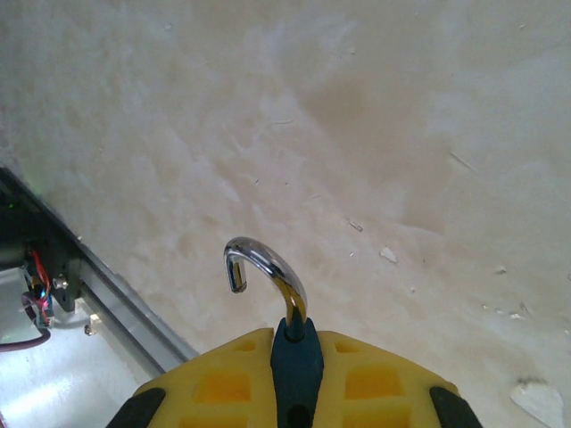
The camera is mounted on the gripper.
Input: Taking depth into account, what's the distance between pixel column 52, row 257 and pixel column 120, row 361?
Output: Best guess: 11.6 cm.
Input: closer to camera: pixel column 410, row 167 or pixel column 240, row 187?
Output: That would be pixel column 410, row 167.
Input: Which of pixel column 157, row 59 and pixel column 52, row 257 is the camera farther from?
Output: That would be pixel column 52, row 257.
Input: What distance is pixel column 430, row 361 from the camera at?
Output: The depth is 12.4 cm.
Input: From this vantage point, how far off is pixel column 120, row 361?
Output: Approximately 28.8 cm.
